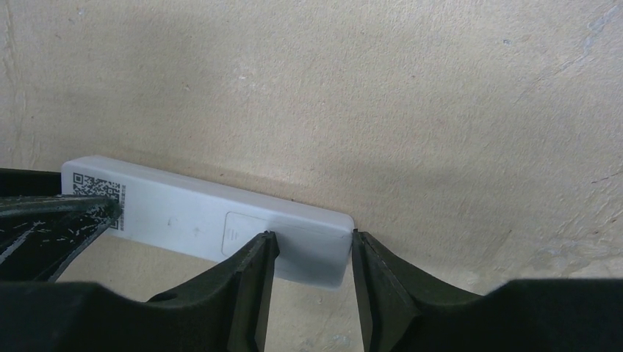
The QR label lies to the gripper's left.
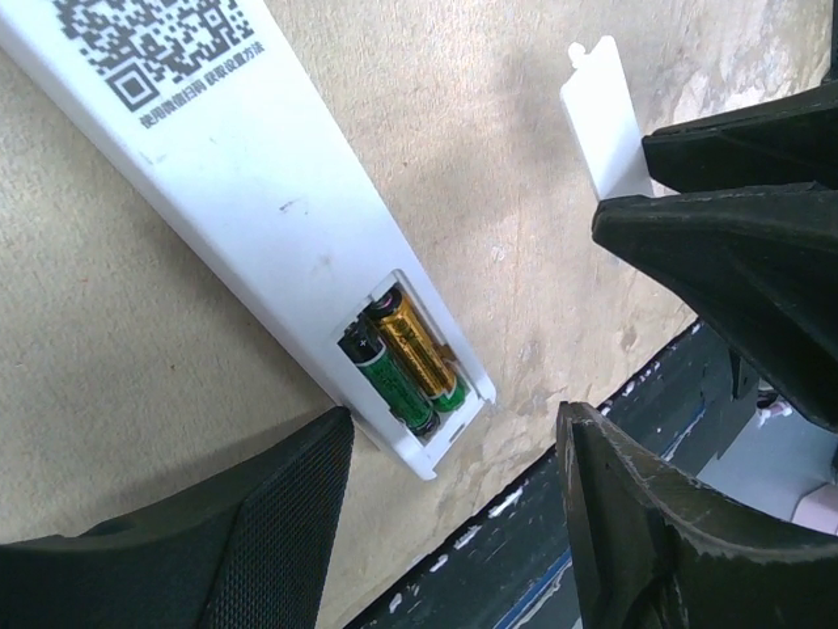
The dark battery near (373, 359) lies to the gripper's left.
